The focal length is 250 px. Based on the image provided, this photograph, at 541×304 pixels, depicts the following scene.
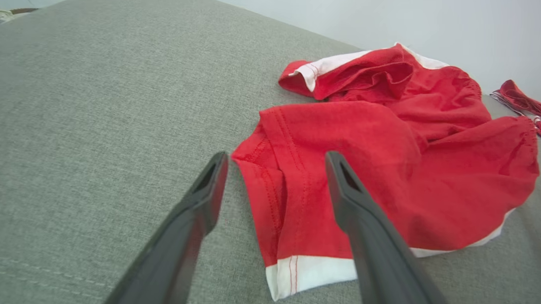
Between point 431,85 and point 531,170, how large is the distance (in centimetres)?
13.7

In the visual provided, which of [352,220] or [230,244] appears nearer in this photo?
[352,220]

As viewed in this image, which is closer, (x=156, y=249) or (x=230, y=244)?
(x=156, y=249)

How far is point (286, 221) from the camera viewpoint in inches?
6.02

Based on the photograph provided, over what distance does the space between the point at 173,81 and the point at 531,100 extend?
0.589 m

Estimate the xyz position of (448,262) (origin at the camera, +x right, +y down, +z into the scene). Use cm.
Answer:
(12.9, 8.1, 18.1)

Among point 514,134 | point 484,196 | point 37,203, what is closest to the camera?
point 37,203

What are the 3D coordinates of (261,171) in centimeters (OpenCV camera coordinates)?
(-0.7, 1.2, 16.7)

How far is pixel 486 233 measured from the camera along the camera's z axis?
185 millimetres

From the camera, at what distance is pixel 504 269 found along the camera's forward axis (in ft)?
0.616

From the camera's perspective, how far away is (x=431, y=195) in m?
0.196

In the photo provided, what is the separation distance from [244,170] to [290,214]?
0.136 feet

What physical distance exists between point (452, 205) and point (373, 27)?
1.718 ft

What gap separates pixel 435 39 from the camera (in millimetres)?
576

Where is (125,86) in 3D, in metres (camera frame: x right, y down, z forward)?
(-0.123, -0.056, 0.206)

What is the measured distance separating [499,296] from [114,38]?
40.5 centimetres

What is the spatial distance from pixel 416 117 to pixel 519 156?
11.2 centimetres

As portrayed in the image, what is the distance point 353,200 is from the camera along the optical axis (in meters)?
0.080

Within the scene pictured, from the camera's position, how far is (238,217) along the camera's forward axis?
0.168 meters

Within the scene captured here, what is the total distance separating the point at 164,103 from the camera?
0.670 ft

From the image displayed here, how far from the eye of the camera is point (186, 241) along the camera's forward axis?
70 mm

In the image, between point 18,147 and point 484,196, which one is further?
point 484,196

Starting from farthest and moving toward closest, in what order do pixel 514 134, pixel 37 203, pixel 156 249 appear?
pixel 514 134, pixel 37 203, pixel 156 249
